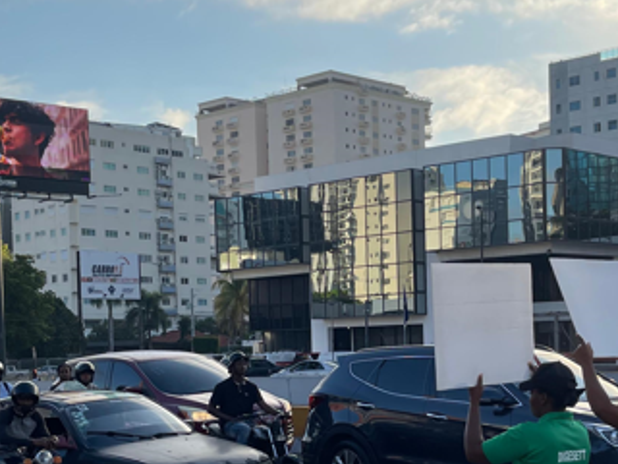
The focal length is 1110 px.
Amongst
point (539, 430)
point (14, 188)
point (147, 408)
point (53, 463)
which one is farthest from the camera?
point (14, 188)

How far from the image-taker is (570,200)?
196ft

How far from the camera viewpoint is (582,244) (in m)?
60.5

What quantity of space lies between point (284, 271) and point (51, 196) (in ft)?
82.6

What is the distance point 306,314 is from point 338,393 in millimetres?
59395

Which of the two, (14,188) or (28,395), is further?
(14,188)

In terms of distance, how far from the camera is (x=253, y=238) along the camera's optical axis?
7349 cm

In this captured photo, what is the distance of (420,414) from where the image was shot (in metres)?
11.6

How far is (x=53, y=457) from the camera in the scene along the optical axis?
1015 cm

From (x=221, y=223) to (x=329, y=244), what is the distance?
9913mm

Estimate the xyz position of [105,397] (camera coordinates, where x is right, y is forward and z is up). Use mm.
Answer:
(-2194, 11883, -1780)

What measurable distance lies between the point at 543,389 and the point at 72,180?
4552 cm

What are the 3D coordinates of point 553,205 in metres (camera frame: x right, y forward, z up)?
(13.02, 59.38, 1.35)

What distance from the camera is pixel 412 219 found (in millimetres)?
64711

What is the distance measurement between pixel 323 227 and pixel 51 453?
5934 centimetres

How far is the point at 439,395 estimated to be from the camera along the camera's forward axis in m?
11.6

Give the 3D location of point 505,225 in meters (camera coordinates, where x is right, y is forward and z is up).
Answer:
(10.75, 61.02, 0.34)

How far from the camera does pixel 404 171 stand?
65.2m

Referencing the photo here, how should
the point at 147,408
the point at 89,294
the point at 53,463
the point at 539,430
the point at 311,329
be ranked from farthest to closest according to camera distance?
the point at 311,329 > the point at 89,294 > the point at 147,408 > the point at 53,463 > the point at 539,430

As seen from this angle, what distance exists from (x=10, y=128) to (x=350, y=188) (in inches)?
1007

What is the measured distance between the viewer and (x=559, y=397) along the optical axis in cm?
490

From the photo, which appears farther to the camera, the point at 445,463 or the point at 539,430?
the point at 445,463

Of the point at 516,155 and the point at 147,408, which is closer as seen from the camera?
the point at 147,408
